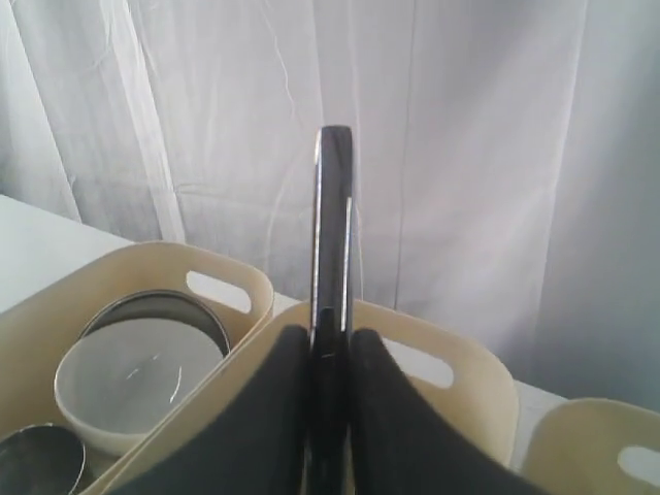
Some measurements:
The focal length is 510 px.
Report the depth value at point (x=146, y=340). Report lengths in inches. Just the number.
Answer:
15.5
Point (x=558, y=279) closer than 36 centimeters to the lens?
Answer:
no
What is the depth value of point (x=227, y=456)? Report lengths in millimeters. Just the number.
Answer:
66
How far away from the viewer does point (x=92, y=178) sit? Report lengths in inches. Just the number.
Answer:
34.8
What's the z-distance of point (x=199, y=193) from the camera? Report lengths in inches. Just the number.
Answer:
29.5
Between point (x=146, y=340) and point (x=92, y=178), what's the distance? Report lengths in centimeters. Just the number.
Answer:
58.4
